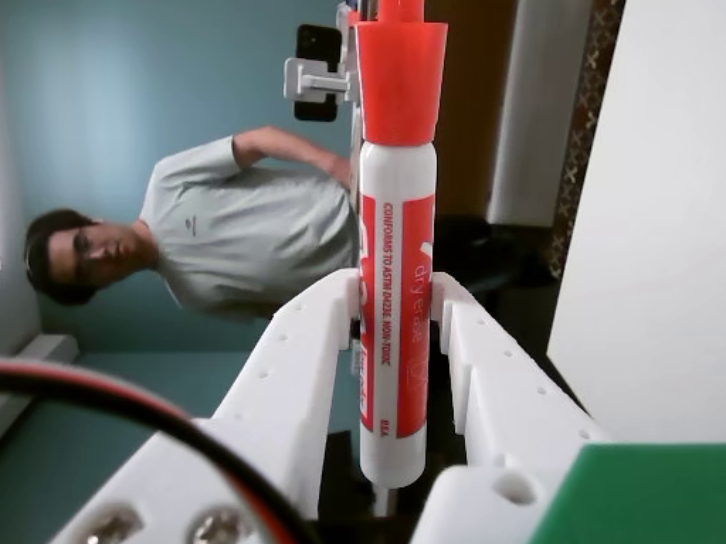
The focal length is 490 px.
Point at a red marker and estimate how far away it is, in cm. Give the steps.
Location: (394, 257)
Edges: (360, 248), (433, 248)
Size in pixels = 433 − 360 = 73 px
Actual size ≈ 2.1 cm
Depth = focal length × actual size / size in pixels = 490 × 2.1 / 73 = 14.1 cm
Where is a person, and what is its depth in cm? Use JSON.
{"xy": [217, 227], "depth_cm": 124.6}
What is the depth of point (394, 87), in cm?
12.2
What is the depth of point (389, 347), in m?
0.147
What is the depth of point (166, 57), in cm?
323.0
